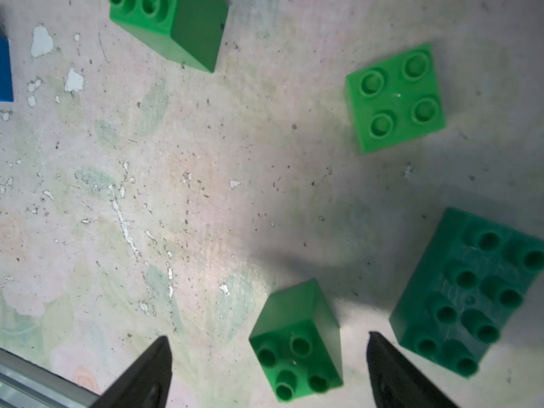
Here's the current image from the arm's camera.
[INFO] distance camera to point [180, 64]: 14 centimetres
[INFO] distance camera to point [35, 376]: 21 centimetres
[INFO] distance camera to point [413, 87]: 10 centimetres
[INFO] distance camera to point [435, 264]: 11 centimetres
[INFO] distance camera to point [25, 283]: 19 centimetres
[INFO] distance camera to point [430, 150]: 11 centimetres
